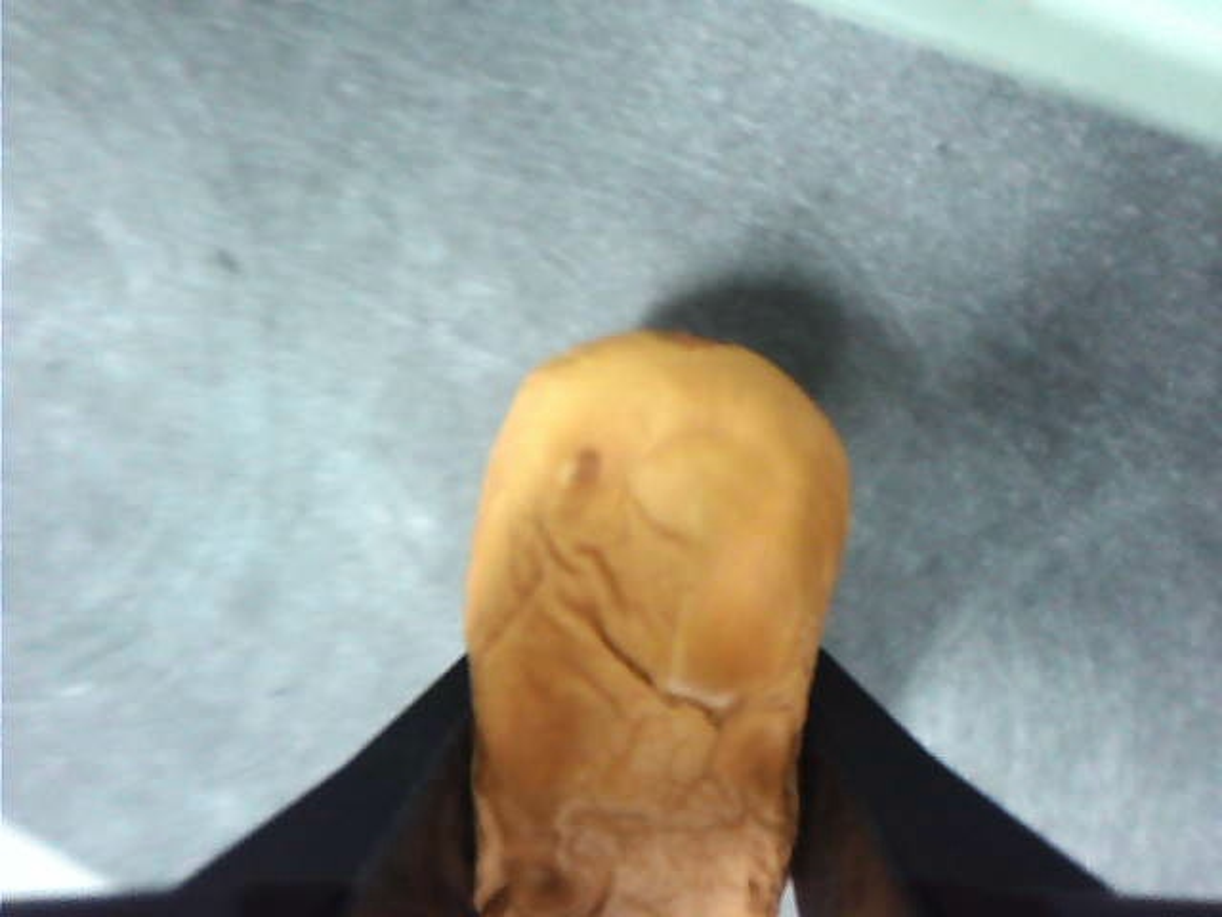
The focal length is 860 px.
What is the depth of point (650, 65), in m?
0.13
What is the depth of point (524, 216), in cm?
14.1
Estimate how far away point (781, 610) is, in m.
0.09
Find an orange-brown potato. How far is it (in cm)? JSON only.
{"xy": [663, 526], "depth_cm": 9.2}
